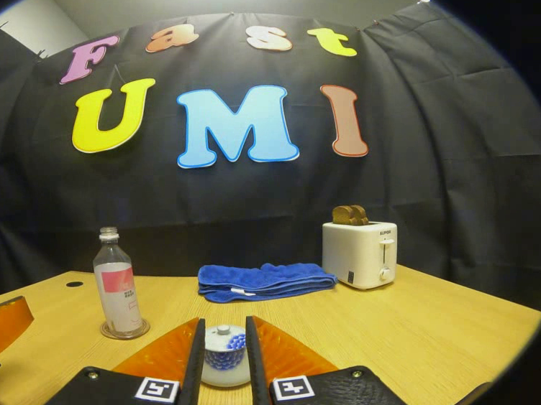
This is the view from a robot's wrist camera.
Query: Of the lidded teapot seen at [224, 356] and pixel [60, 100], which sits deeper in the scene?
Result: Pixel [60, 100]
